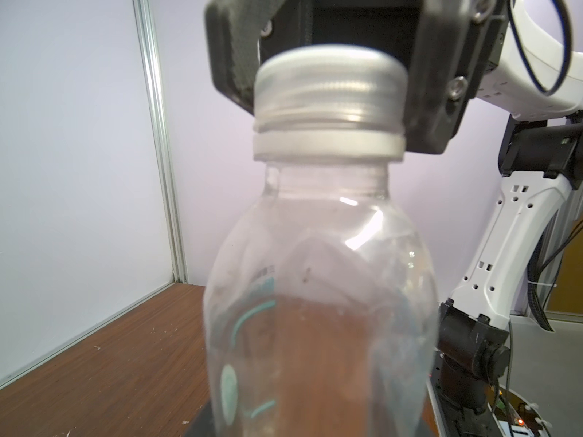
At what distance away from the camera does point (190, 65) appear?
25.88 inches

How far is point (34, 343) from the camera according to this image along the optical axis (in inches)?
18.73

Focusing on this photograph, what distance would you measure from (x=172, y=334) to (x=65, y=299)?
230 mm

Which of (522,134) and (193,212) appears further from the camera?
(193,212)

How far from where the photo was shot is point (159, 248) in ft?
2.423

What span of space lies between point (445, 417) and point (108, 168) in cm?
79.7

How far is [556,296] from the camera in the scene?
20.81 inches

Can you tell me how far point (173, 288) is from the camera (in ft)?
2.489

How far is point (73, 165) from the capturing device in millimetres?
531

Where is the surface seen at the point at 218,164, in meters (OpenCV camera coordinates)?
(-0.200, -0.135, 0.694)

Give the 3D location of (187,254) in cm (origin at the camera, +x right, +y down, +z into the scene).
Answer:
(-33.1, 11.2, 78.3)

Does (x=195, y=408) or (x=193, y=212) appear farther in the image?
(x=193, y=212)

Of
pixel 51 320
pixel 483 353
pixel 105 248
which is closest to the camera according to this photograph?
pixel 483 353

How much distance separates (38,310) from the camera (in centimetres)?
48.2

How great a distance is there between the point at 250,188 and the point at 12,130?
17.47 inches

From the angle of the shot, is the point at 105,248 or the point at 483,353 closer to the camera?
the point at 483,353

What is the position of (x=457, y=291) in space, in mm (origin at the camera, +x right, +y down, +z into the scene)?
(226, 94, 321)

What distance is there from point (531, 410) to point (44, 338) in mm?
875

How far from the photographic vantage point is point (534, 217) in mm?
282

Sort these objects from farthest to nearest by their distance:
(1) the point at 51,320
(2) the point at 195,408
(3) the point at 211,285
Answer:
(1) the point at 51,320 > (2) the point at 195,408 > (3) the point at 211,285

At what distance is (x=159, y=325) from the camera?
0.582 m

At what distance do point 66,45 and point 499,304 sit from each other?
2.764ft

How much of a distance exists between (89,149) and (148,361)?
0.443m
